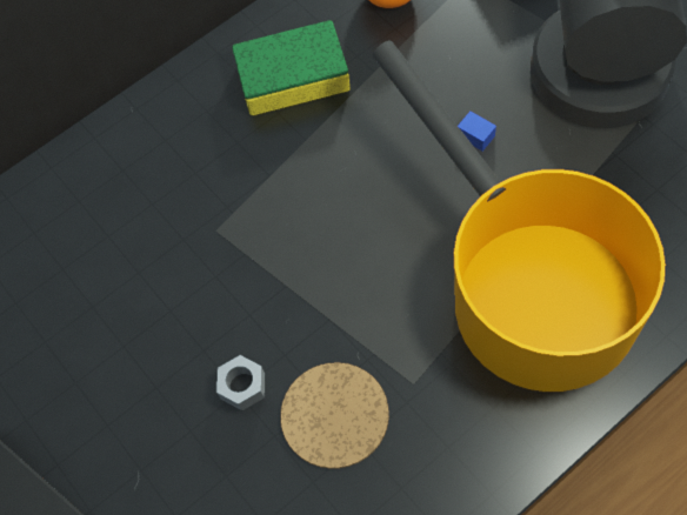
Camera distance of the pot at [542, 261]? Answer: Looks like 89.9cm.
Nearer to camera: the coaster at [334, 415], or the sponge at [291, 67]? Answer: Looks like the coaster.
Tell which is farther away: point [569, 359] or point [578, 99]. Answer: My answer is point [578, 99].
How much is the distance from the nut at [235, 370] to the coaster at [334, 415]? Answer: Roughly 9.7cm in a straight line.
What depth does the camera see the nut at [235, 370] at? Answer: About 86.9cm.
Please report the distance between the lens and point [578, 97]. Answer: 94.0cm, roughly.
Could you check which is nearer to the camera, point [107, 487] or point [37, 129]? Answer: Point [107, 487], I think.
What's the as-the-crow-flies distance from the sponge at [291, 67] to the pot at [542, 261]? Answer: Looks like 31.8cm.
